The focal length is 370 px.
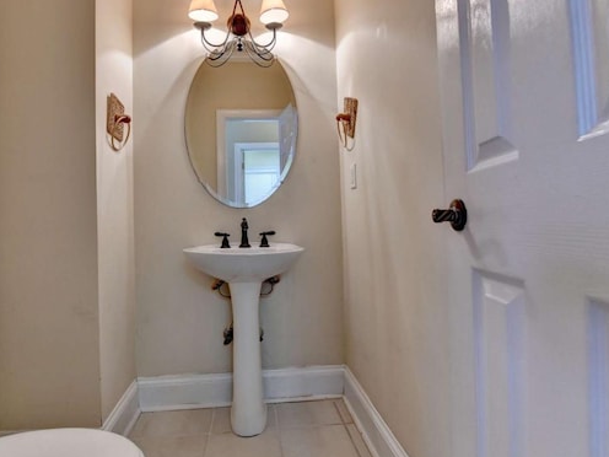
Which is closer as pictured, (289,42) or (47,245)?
(47,245)

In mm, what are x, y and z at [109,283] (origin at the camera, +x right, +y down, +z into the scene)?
(-831, 232, 1532)

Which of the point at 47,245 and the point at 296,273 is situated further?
the point at 296,273

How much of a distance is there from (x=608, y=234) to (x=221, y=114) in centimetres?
186

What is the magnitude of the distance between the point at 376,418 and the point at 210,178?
1365 mm

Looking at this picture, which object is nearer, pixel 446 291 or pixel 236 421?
pixel 446 291

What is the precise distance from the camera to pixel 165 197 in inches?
74.6

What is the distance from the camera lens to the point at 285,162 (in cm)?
199

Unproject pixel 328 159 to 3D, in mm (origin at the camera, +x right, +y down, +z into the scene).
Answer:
(130, -385, 2023)

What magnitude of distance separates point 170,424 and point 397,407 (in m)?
1.10

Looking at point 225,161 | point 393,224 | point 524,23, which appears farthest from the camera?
point 225,161

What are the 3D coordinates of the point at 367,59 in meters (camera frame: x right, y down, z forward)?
(0.26, -0.70, 1.50)

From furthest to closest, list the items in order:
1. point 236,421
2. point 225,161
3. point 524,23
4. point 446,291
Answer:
point 225,161, point 236,421, point 446,291, point 524,23

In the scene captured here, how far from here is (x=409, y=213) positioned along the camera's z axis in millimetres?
1150

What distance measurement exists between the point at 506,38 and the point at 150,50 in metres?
1.87

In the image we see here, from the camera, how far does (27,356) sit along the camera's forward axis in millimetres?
1379

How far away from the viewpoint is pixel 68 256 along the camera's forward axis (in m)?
1.40

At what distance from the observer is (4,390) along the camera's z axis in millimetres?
1368

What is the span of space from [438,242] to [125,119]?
1414 millimetres

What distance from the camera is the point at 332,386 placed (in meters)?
1.99

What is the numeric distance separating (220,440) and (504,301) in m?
1.47

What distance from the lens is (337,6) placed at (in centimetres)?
197

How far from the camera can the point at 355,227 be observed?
176cm
